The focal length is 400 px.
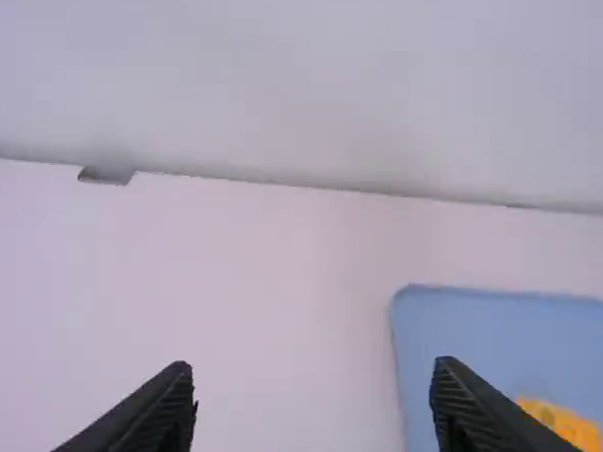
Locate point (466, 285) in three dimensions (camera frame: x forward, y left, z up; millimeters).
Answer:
(440, -184, -67)

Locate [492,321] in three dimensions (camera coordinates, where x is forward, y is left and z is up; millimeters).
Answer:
(405, -198, -99)

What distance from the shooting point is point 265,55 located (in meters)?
0.450

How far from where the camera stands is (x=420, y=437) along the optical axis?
320 mm

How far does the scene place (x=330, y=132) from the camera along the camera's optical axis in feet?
1.677

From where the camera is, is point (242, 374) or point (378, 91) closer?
point (242, 374)

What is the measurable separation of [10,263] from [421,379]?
42.5 cm

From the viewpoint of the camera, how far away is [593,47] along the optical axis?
427 mm

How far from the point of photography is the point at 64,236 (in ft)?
1.467

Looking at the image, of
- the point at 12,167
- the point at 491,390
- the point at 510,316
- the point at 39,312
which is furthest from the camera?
the point at 12,167

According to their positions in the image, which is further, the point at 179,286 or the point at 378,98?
the point at 378,98

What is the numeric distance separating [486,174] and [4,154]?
26.04 inches

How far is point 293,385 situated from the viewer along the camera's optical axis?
0.348 metres

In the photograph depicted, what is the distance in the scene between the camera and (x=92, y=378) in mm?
339

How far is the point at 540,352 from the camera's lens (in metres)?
0.382

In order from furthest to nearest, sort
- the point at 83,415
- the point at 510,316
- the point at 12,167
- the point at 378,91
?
the point at 12,167
the point at 378,91
the point at 510,316
the point at 83,415

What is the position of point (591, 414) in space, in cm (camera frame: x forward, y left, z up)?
(34.1, -25.7, -16.8)

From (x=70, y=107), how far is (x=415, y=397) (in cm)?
51.3

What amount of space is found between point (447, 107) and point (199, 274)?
1.149ft

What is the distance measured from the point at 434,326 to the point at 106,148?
0.468m

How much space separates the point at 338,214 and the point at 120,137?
30.2 centimetres

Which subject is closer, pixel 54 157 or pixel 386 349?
pixel 386 349

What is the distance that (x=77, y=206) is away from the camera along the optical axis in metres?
0.482
